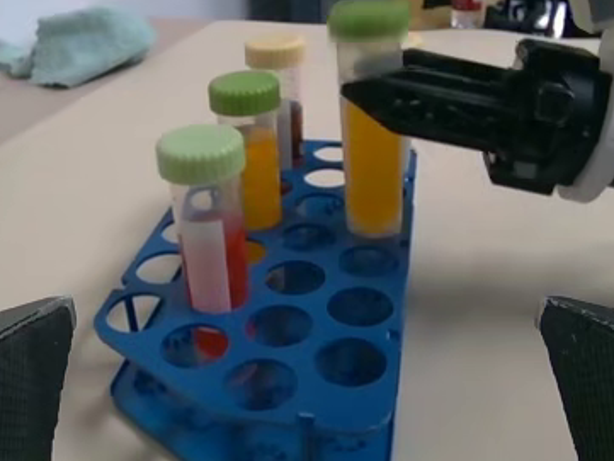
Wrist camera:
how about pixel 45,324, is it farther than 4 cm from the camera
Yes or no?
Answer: Yes.
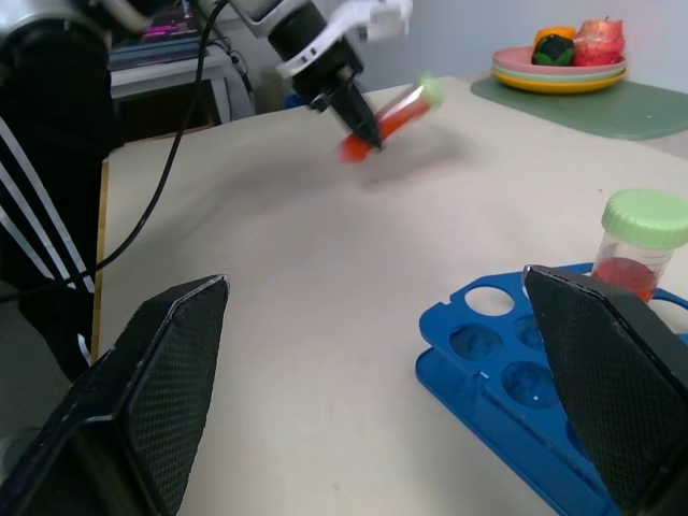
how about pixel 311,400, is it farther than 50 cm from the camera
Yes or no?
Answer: No.
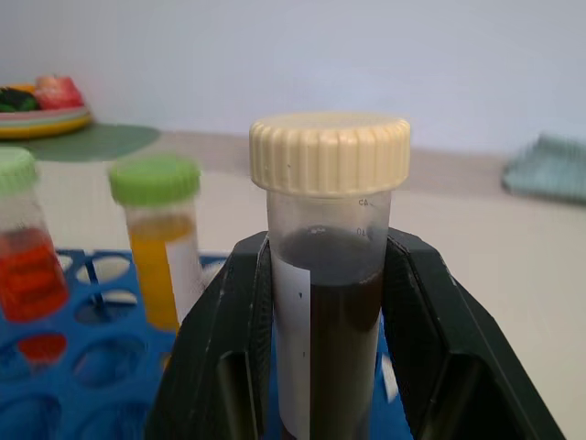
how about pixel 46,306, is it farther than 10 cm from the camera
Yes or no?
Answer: Yes.
